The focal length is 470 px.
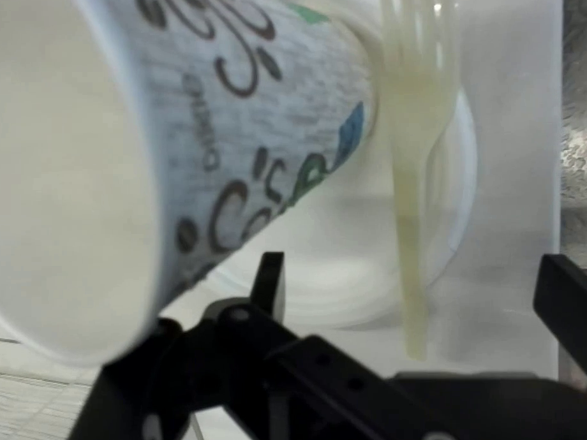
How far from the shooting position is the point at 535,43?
0.146 meters

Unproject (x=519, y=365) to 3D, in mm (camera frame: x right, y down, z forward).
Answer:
(96, 62, 195)

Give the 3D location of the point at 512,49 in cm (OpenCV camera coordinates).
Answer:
(7.2, -5.6, 15.0)

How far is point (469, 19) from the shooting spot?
0.151 meters

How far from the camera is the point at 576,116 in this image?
0.977ft

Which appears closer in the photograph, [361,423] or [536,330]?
[361,423]

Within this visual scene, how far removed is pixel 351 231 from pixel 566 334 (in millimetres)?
88

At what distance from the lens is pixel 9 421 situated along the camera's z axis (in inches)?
11.74

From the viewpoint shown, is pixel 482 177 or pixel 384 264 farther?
pixel 384 264

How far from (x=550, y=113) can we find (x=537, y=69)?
0.016m

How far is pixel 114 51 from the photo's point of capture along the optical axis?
0.062 m

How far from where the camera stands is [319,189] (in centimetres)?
19.4

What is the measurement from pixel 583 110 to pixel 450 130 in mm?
197

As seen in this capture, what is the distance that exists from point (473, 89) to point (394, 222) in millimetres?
57

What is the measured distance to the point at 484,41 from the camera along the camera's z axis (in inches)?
5.97

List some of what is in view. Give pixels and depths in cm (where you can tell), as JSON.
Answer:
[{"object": "pale yellow fork", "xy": [415, 117], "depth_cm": 16.3}, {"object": "patterned paper cup", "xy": [265, 87]}, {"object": "small white plate", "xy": [335, 258], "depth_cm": 20.3}]

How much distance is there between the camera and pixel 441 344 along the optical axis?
20.5 cm

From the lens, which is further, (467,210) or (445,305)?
(445,305)
